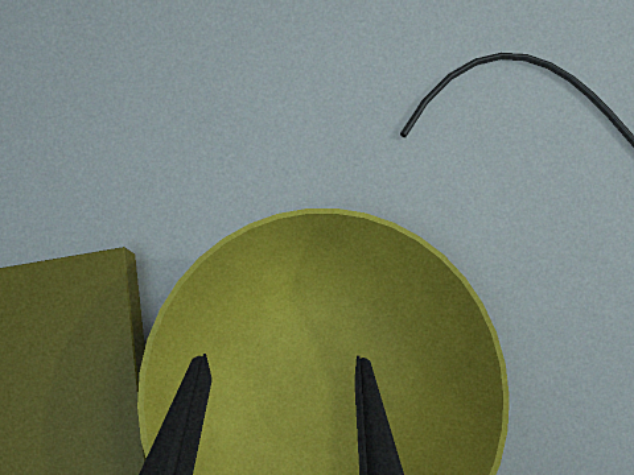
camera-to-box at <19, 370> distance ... 261 millimetres.
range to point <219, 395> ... 273 millimetres.
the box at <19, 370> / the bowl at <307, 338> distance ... 158 millimetres.
